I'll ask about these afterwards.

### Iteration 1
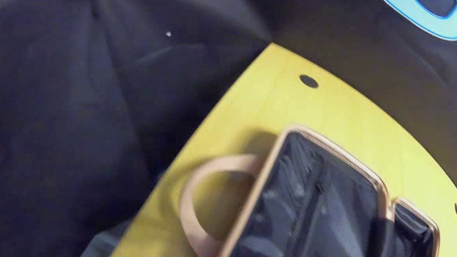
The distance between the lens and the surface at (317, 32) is 51.9 centimeters.
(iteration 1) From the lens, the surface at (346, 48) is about 51.1 centimeters away.

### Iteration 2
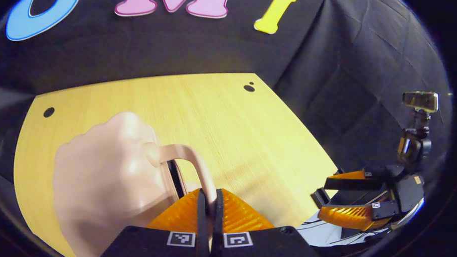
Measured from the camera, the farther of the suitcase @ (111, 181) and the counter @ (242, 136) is the counter.
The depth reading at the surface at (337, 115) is 91.0 centimeters.
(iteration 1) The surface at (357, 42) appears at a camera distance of 47.2 centimeters.
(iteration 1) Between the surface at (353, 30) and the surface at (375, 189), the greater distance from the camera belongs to the surface at (353, 30).
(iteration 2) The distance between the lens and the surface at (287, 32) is 64.4 centimeters.
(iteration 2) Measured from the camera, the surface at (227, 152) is 51.7 centimeters away.
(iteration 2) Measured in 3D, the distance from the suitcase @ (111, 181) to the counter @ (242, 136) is 49.7 centimeters.
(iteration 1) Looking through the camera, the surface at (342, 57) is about 54.5 centimeters away.
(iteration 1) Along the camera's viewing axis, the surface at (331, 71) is 60.9 centimeters out.
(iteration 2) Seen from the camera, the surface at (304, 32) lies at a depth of 67.3 centimeters.
